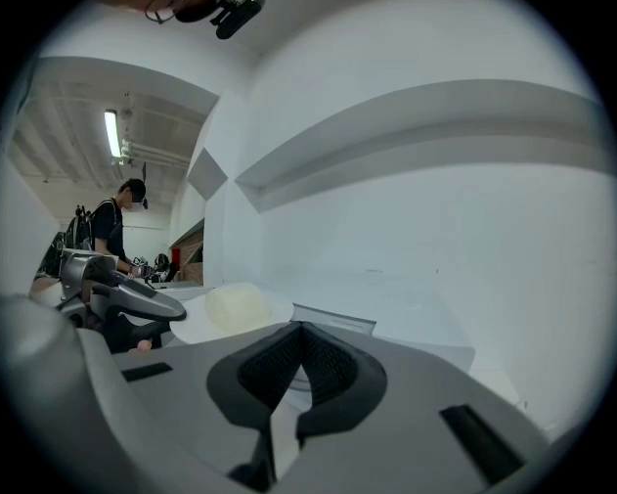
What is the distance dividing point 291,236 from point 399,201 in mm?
423

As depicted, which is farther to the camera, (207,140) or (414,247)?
(207,140)

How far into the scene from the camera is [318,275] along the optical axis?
0.535 metres

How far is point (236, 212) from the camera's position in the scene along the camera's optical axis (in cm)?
68.8

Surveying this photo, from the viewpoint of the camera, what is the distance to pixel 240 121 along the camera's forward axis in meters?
0.687

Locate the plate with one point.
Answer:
[190,328]

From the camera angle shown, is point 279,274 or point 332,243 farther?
point 279,274

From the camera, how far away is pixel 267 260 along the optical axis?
719 millimetres

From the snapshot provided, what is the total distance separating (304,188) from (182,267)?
10.519 feet

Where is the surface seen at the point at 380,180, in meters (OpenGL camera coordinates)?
(0.225, 0.206, -0.411)

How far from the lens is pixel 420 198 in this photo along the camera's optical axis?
0.342m

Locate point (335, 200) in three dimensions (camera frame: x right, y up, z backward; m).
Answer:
(0.097, 0.166, -0.504)

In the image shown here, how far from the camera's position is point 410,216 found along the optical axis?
1.180ft

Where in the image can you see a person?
(116, 226)

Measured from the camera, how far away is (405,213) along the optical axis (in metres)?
0.368

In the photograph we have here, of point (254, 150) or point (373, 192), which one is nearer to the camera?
point (373, 192)

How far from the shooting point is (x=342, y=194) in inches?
19.23

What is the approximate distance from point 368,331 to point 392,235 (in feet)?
1.059

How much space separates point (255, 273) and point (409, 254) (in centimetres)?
68.3
